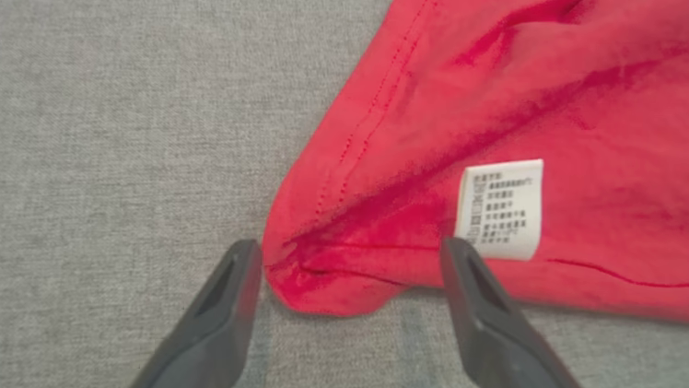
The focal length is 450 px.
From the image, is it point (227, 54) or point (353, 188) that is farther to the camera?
point (227, 54)

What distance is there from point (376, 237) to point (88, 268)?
8.2 cm

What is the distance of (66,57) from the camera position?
164mm

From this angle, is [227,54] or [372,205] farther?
[227,54]

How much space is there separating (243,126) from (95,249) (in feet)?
0.195

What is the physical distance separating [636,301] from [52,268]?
0.171m

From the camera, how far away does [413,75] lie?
166 mm

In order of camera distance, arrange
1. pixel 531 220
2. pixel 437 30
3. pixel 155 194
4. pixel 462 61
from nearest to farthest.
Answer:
pixel 531 220, pixel 155 194, pixel 462 61, pixel 437 30

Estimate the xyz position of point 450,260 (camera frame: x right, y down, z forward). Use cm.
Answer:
(2.2, 1.4, 9.6)

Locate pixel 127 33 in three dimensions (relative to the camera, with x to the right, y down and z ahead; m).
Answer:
(-0.082, -0.060, 0.173)

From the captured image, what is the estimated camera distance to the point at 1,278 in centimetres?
12.7

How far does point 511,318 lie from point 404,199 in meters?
0.058

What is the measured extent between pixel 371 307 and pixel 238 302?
0.178 ft

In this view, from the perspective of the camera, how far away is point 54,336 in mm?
123

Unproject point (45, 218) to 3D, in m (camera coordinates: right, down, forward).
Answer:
(-0.088, 0.007, 0.136)

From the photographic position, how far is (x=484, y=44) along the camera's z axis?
0.170 m

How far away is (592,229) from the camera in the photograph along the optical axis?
13.9 centimetres

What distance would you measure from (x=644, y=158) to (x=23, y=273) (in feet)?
0.624

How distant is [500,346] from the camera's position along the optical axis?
0.243 ft

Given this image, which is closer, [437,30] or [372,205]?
[372,205]

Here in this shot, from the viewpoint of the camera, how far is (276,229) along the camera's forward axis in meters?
0.120

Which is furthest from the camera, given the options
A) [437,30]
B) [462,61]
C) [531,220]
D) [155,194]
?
[437,30]

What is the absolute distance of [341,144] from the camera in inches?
5.40
